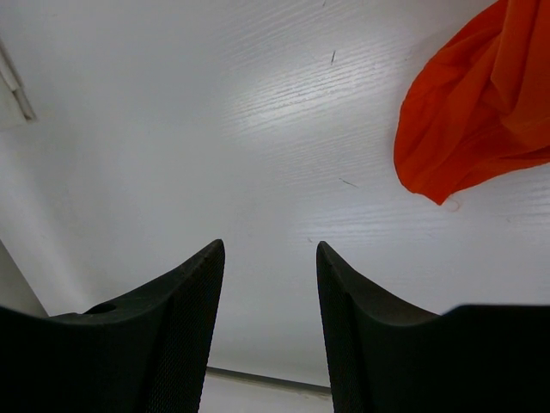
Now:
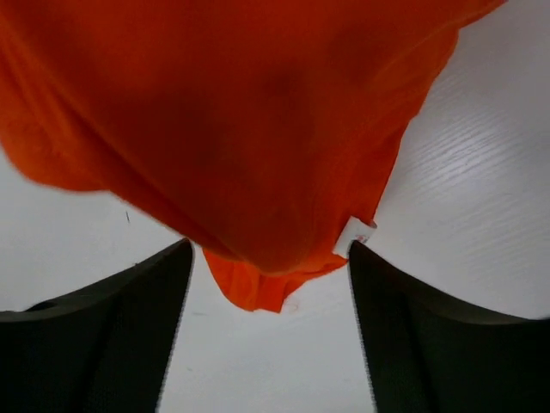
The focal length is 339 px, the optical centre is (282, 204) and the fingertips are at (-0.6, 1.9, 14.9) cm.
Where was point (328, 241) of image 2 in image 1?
out of view
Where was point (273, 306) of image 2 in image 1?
[437, 196]
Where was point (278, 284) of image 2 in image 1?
[461, 168]
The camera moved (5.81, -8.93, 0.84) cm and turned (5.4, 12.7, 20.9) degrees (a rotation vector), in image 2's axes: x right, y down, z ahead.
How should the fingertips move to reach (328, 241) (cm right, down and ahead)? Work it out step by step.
Same point in image 1: out of view, so can't triangulate
Estimated depth ≈ 16.8 cm
Right of the camera = (x − centre x) × depth ÷ focal length = (328 − 282) × 16.8 ÷ 339 = 2.3 cm
Down from the camera = (y − centre y) × depth ÷ focal length = (241 − 204) × 16.8 ÷ 339 = 1.8 cm
From the fingertips = (right, down, depth) − fingertips = (2.3, 1.8, 16.8) − (-0.6, 1.9, 14.9) = (2.9, -0.1, 1.9) cm
Would the fingertips close on that exact spot? maybe
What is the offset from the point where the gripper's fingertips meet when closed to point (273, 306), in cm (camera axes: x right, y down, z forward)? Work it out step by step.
Same point in image 1: (437, 196)
Lens distortion: small
Corrected for the turn = (437, 196) rotated by (-5.4, -12.7, -20.9) degrees = (348, 189)
Parallax in y = 189 − 306 = -117 px
Pixels from centre = 189 − 204 = -15 px
Depth = (focal length × move down − pixels from centre × move ahead) ÷ parallax = (339 × (-8.93) − (-15) × 0.84) ÷ (-117) = (-3027.27 − (-12.6)) ÷ (-117) = -3014.67 ÷ (-117) = 25.8 cm
Right of the camera = (x − centre x) × depth ÷ focal length = (273 − 282) × 25.8 ÷ 339 = -0.7 cm
Down from the camera = (y − centre y) × depth ÷ focal length = (306 − 204) × 25.8 ÷ 339 = 7.8 cm
From the fingertips = (right, down, depth) − fingertips = (-0.7, 7.8, 25.8) − (-0.6, 1.9, 14.9) = (-0.1, 5.9, 10.9) cm
Would the fingertips close on that exact spot? no
